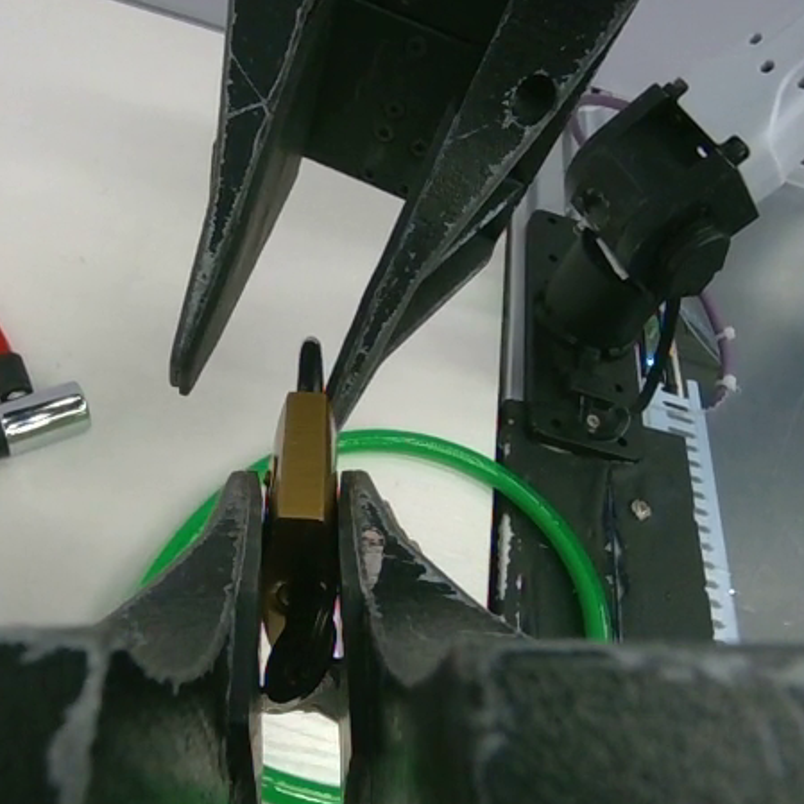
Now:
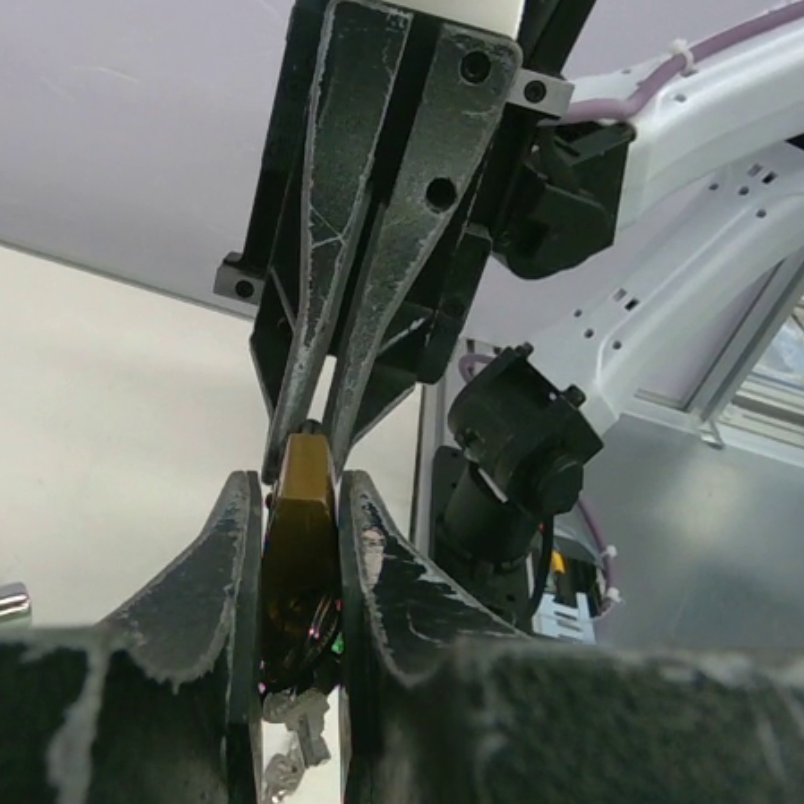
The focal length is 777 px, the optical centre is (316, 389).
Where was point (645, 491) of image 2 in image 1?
[764, 262]
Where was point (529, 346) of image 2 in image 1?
[682, 84]
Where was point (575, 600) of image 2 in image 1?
[686, 390]
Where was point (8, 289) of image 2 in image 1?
[17, 22]
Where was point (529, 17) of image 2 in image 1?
out of view
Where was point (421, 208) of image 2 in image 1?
moved
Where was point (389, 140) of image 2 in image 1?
moved
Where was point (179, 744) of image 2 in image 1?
on the gripper
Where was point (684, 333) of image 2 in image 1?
out of view
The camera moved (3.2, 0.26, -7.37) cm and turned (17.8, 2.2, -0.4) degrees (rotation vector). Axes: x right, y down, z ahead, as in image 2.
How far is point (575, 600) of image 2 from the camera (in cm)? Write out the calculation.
Match in image 1: (686, 390)
Lens distortion: small
Without the rotation = (686, 390) rotated by (-17.8, -2.2, 0.4) degrees = (667, 640)
Shift in x = 667 − 575 = 92 px
Pixels from centre = 667 − 316 = 351 px
Depth = (focal length × move right − pixels from centre × move ahead) ÷ shift = (777 × 3.2 − 351 × (-7.37)) ÷ 92 = (2486.4 − (-2586.87)) ÷ 92 = 5073.27 ÷ 92 = 55.1 cm
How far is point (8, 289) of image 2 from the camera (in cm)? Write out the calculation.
Match in image 1: (17, 22)
Lens distortion: small
Without the rotation = (17, 22) rotated by (-17.8, -2.2, 0.4) degrees = (12, 282)
Shift in y = 282 − 289 = -7 px, too small to triangulate
Depth by eye ≈ 68.1 cm
